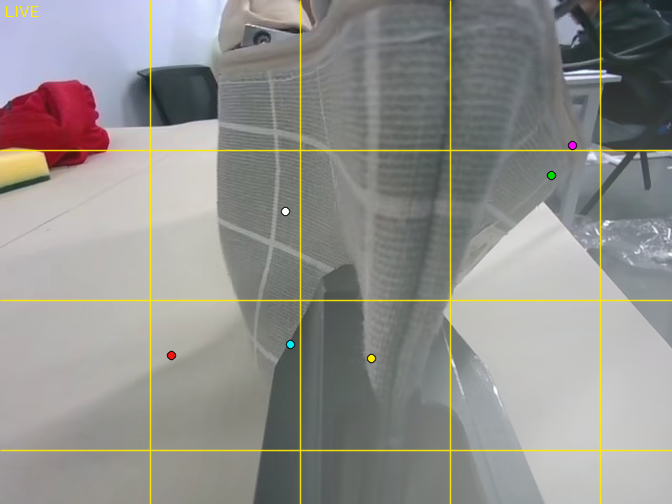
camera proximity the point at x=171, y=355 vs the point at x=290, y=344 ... point at x=290, y=344
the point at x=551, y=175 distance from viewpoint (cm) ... 8.5
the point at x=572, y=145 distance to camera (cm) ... 8.2
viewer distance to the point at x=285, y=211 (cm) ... 10.5
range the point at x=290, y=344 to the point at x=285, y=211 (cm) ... 4.5
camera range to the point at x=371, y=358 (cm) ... 6.2
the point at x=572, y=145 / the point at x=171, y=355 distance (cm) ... 15.8
